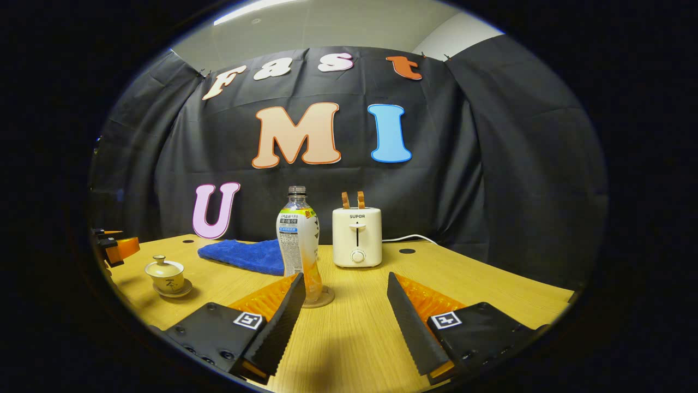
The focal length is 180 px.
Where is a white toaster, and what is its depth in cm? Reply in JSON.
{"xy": [357, 227], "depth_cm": 39.4}
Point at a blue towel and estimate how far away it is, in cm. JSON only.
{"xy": [255, 257], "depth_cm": 39.5}
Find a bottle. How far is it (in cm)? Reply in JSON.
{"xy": [296, 220], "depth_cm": 21.9}
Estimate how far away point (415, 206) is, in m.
0.650
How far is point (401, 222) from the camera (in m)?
0.660
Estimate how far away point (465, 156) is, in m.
0.589
